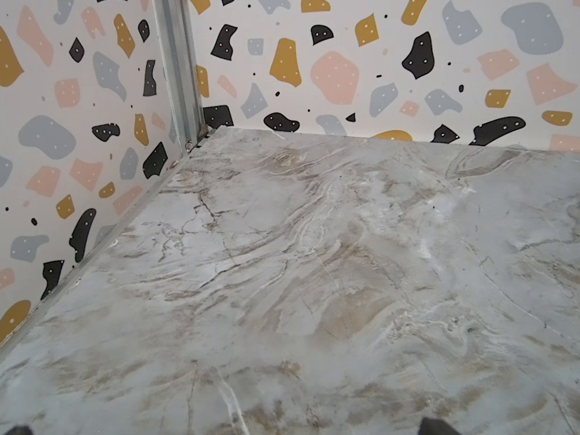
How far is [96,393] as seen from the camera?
21.6cm

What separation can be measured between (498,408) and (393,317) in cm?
7.1

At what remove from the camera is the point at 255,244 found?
32.6cm

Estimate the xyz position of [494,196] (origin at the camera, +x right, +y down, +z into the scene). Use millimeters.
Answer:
(178, -16, 379)

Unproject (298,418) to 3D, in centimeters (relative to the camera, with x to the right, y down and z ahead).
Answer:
(0.3, 10.4, 21.1)

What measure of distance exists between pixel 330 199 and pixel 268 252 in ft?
0.30

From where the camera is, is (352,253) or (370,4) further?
(370,4)

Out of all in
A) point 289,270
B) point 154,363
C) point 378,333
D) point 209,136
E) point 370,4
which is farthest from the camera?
point 209,136

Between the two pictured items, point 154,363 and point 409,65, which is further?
point 409,65

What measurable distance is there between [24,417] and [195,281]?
13.8cm

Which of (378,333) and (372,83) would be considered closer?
(378,333)

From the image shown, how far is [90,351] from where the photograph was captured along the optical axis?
239mm

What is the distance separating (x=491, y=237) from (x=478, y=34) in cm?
21.9

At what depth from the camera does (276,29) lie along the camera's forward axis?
18.57 inches

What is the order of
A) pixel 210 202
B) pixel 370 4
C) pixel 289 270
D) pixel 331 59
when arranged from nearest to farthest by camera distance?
pixel 289 270 < pixel 210 202 < pixel 370 4 < pixel 331 59

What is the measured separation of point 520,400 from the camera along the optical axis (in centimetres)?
22.5

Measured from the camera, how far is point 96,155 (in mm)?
391

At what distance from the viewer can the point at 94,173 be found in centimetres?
39.2

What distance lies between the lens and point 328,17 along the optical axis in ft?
1.49

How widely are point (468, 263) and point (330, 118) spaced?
0.884 ft

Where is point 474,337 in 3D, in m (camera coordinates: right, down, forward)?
(0.111, 0.070, 0.256)

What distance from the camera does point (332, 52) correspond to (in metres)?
0.47

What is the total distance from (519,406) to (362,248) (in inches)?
5.41
